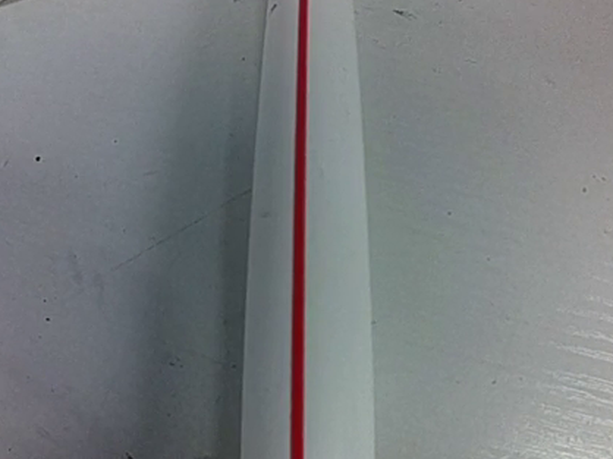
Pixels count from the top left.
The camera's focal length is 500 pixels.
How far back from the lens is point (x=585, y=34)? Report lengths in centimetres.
14.0cm

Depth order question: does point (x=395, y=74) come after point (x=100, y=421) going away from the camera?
Yep

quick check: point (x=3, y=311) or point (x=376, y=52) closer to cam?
Point (x=3, y=311)

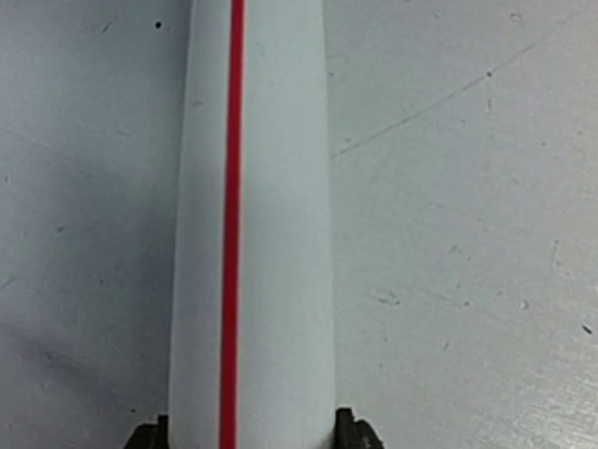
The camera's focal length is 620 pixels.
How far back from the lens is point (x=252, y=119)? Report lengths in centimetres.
9.5cm

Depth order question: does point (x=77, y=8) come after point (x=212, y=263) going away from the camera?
Yep

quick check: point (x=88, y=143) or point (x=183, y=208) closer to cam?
Point (x=183, y=208)

